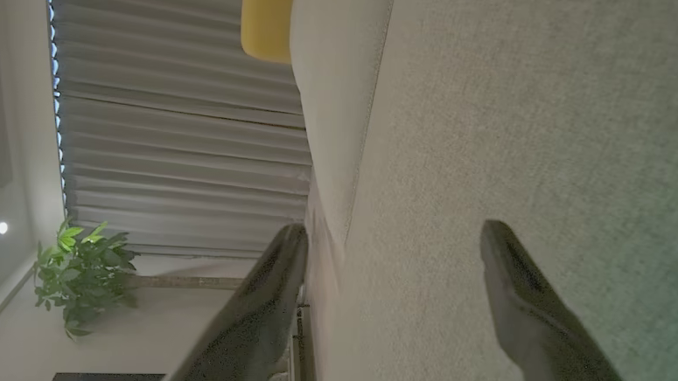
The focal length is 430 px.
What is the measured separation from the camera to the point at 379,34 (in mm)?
563

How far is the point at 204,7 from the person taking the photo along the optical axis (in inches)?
137.03

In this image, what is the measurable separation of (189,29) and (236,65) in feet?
1.411

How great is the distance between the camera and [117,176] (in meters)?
3.937

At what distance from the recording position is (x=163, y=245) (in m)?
4.242

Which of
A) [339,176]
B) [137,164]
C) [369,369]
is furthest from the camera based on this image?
[137,164]

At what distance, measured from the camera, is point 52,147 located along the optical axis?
12.188 ft

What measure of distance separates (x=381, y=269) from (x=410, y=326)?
0.200 ft

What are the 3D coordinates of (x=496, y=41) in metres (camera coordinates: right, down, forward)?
(0.066, -0.062, 0.174)

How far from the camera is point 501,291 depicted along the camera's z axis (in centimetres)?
8.2

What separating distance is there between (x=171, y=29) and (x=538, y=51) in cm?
382.7

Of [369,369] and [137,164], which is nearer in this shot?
[369,369]

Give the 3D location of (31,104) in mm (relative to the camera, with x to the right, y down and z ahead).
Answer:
(-2371, -665, 3567)

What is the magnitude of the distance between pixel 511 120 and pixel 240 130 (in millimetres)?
3869

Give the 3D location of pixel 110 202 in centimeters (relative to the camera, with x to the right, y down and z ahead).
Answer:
(-200.1, 10.7, 401.9)

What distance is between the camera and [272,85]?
12.353 ft

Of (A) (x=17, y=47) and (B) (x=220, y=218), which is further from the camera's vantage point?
(B) (x=220, y=218)

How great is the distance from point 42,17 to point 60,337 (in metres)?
2.311

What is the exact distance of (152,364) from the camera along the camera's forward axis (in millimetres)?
3058

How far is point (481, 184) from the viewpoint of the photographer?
0.175 m

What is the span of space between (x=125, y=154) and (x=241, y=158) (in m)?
0.938

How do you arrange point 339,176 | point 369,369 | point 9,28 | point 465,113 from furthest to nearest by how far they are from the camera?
point 9,28 > point 339,176 > point 369,369 > point 465,113
